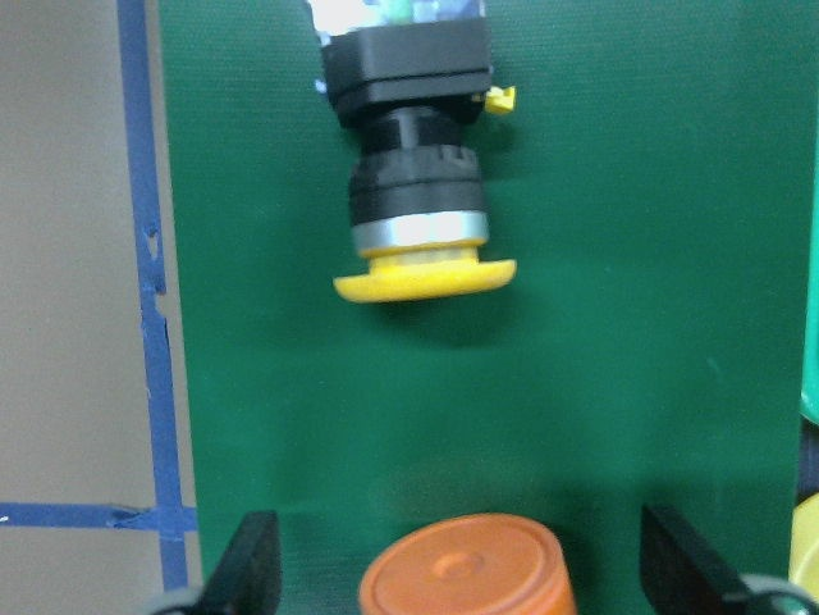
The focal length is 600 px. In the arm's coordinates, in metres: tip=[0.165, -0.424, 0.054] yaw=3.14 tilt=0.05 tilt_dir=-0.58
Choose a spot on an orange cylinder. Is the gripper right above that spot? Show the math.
Orange cylinder: pixel (463, 569)
Going straight down, the gripper lands at: (455, 522)
Error right in the picture ≈ 0.001 m
Error up in the picture ≈ 0.002 m
Picture right, in the arm's axes = (cos(yaw), sin(yaw)) = (cos(3.14), sin(3.14)) = (-1.000, 0.002)
Picture up, in the arm's axes = (-sin(yaw), cos(yaw)) = (-0.002, -1.000)
Move = error right × picture right + error up × picture up = 0.001 × (-1.000, 0.002) + 0.002 × (-0.002, -1.000) = (-0.001, -0.002) m
Goal = tip + move = (0.165, -0.424) + (-0.001, -0.002) = (0.164, -0.426) m
Distance to move = √((-0.001)² + (-0.002)²) = 0.002 m
Lined up (within 0.02 m)? 0.002 < 0.02, so yes
